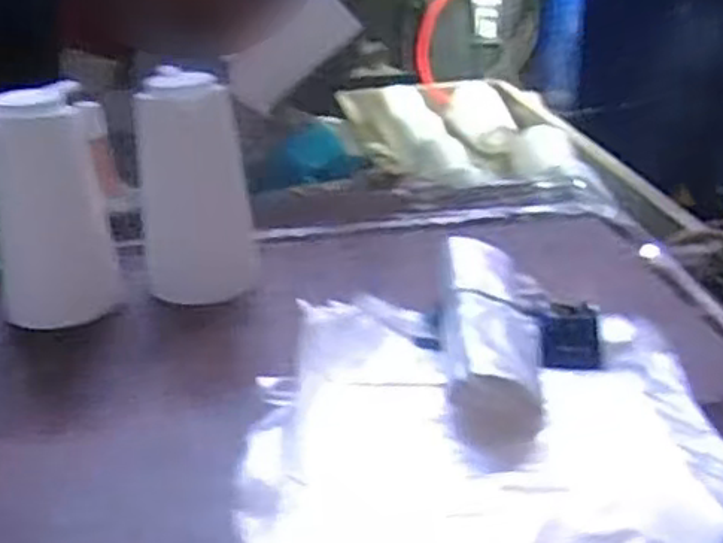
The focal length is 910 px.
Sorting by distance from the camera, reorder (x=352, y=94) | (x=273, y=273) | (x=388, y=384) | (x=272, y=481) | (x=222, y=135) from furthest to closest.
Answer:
1. (x=352, y=94)
2. (x=273, y=273)
3. (x=222, y=135)
4. (x=388, y=384)
5. (x=272, y=481)

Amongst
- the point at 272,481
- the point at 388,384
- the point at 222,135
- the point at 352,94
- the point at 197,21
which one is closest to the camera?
the point at 272,481

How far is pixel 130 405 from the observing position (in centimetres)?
84.3

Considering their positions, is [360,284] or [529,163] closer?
[360,284]

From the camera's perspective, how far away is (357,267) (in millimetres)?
1133

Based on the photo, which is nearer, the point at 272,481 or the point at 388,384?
the point at 272,481

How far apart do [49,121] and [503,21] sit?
6.033 ft

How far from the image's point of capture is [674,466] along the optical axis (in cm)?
70.4

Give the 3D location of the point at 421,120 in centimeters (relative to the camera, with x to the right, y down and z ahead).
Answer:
(13.9, -35.3, 211.8)

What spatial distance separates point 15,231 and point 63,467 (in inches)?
12.18

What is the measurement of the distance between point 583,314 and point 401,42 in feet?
5.79

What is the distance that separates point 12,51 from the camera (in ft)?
7.96

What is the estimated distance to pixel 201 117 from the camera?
3.207ft

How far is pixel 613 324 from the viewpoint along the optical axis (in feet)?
3.03

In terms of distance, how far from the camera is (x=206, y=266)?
1.02 m

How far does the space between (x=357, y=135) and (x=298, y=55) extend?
62.8 cm

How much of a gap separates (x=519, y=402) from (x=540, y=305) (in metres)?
0.17

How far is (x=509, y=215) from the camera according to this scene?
1236mm

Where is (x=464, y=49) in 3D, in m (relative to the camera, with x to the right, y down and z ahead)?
(0.295, -0.636, 2.617)

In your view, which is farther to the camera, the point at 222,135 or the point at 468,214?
the point at 468,214

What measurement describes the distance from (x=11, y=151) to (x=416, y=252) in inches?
19.67

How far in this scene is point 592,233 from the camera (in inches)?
46.58

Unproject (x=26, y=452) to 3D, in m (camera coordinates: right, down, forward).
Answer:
(-0.287, 0.155, 0.767)
